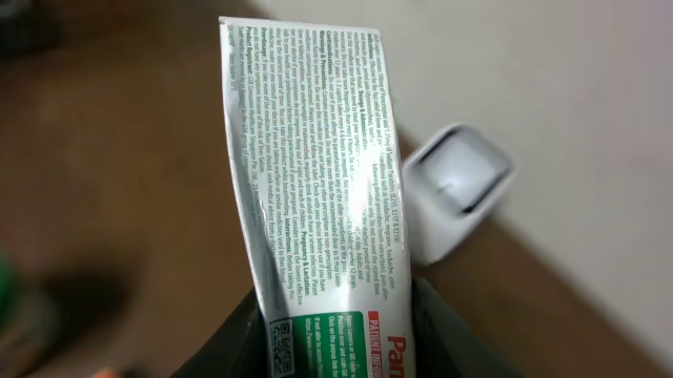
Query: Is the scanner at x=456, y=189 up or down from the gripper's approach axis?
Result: In the end effector's frame, the vertical direction toward the scanner at x=456, y=189 is down.
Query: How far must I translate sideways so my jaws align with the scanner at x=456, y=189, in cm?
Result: Compared with the fingertips, the scanner at x=456, y=189 sits off to the side by 11.2 centimeters to the right.
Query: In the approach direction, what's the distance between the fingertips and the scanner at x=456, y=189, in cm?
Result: The axial distance from the jaws to the scanner at x=456, y=189 is 21.5 centimeters.
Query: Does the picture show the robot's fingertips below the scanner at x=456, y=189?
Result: Yes.
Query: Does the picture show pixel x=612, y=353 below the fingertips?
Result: Yes.
